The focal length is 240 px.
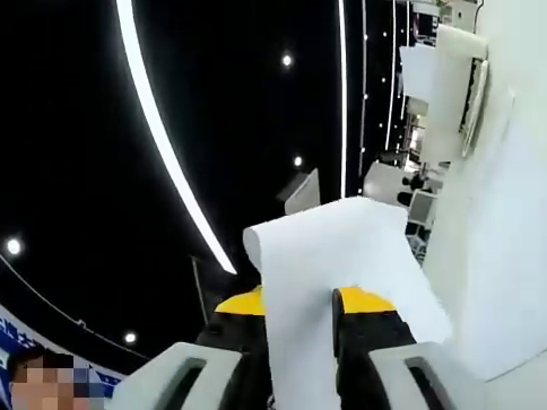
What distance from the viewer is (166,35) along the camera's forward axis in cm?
161.7

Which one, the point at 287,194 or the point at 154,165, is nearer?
the point at 154,165

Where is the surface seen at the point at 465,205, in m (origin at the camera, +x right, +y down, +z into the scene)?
(0.431, 0.011, 0.415)

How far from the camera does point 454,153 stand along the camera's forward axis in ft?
1.84

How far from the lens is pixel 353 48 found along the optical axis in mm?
3825

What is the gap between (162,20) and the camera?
1505 mm

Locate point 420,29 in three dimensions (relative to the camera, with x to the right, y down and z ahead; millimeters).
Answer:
(3362, -4102, 3658)

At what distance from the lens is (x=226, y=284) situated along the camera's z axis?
94.2cm

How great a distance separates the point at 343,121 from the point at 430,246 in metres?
3.73

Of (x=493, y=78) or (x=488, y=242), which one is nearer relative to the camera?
(x=488, y=242)

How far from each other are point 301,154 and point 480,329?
373.5cm

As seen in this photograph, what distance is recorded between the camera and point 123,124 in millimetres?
1717

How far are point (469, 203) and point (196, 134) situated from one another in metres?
2.41

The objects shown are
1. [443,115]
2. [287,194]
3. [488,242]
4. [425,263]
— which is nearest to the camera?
[488,242]

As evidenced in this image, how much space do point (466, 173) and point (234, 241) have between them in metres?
3.06

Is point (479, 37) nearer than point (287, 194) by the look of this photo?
Yes

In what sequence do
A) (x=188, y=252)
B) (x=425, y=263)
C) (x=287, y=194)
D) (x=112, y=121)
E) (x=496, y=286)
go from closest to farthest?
(x=496, y=286), (x=425, y=263), (x=112, y=121), (x=188, y=252), (x=287, y=194)

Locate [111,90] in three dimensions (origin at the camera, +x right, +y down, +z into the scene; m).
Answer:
(-1.419, -0.901, 1.507)

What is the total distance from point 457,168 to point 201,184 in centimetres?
242.8

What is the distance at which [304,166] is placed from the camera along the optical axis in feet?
12.78

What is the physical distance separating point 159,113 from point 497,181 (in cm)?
183.9

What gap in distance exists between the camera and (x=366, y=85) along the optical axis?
4.61m

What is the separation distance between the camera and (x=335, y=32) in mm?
3157
